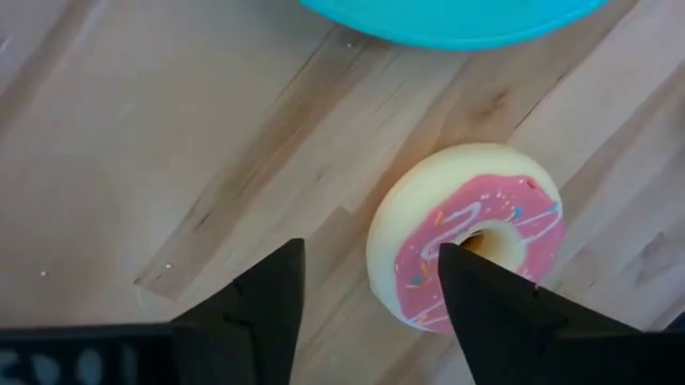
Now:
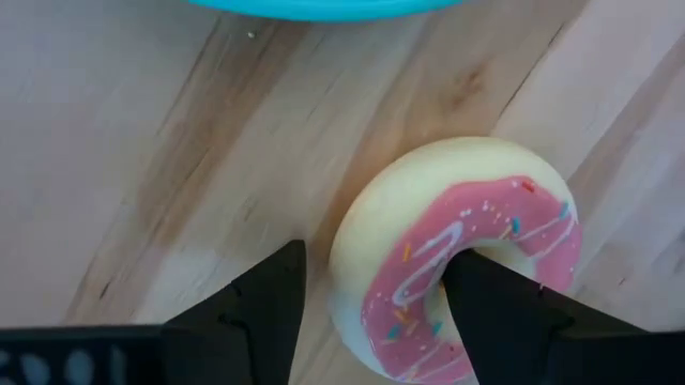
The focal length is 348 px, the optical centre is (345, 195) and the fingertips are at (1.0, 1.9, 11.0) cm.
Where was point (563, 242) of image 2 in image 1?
[549, 231]
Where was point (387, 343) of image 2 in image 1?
[411, 287]
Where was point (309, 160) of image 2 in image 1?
[371, 144]
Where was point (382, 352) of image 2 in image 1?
[404, 295]
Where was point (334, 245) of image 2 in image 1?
[380, 207]
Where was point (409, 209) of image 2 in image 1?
[441, 189]
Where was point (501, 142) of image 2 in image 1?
[513, 150]
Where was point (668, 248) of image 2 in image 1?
[633, 260]
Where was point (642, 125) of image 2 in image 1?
[623, 152]
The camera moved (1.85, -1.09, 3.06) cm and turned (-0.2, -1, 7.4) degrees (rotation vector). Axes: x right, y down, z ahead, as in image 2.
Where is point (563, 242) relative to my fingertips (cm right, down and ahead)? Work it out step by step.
In image 1: (549, 231)
Lens distortion: small
With the camera's turn undone = (549, 231) rotated by (0.2, 1, -7.4) degrees = (560, 203)
Shift in y = 203 − 242 = -39 px
Pixels from centre = 203 − 195 = 8 px
Depth = (focal length × move down − pixels from centre × move ahead) ÷ shift = (348 × (-1.09) − 8 × 3.06) ÷ (-39) = (-379.32 − 24.48) ÷ (-39) = -403.8 ÷ (-39) = 10.4 cm
Right of the camera = (x − centre x) × depth ÷ focal length = (563 − 345) × 10.4 ÷ 348 = 6.5 cm
Down from the camera = (y − centre y) × depth ÷ focal length = (242 − 195) × 10.4 ÷ 348 = 1.4 cm
Offset = (right, down, depth) − fingertips = (6.5, 1.4, 10.4) − (1.0, 1.9, 11.0) = (5.5, -0.5, -0.6) cm
Is that point where the fingertips would close? no
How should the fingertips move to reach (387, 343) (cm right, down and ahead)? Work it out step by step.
In image 1: (411, 287)
Lens distortion: small
With the camera's turn undone = (411, 287) rotated by (0.2, 1, -7.4) degrees = (429, 276)
Shift in y = 276 − 343 = -67 px
Pixels from centre = 276 − 195 = 81 px
Depth = (focal length × move down − pixels from centre × move ahead) ÷ shift = (348 × (-1.09) − 81 × 3.06) ÷ (-67) = (-379.32 − 247.86) ÷ (-67) = -627.18 ÷ (-67) = 9.4 cm
Right of the camera = (x − centre x) × depth ÷ focal length = (387 − 345) × 9.4 ÷ 348 = 1.1 cm
Down from the camera = (y − centre y) × depth ÷ focal length = (343 − 195) × 9.4 ÷ 348 = 4.0 cm
Offset = (right, down, depth) − fingertips = (1.1, 4.0, 9.4) − (1.0, 1.9, 11.0) = (0.1, 2.1, -1.6) cm
Is that point where the fingertips would close? maybe
